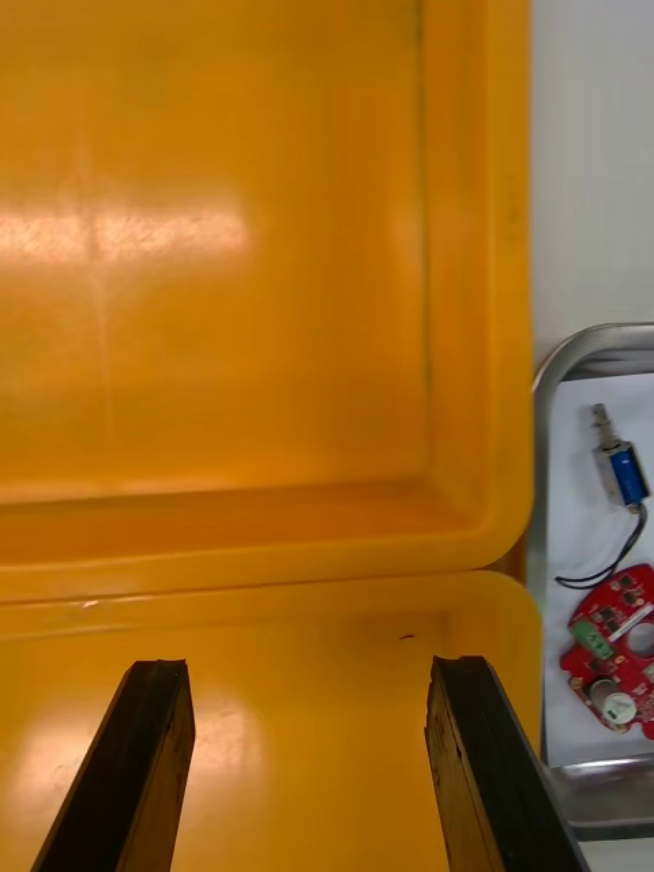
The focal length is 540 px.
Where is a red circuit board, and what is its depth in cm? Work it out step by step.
Location: (613, 613)
Edges: (606, 581), (606, 725)
Size in pixels = 725 − 581 = 144 px
Actual size ≈ 7.1 cm
Distance from the camera = focal length × actual size / size in pixels = 540 × 7.1 / 144 = 26.6 cm
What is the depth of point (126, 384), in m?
0.25
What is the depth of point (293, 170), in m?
0.24
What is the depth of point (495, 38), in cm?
17.7
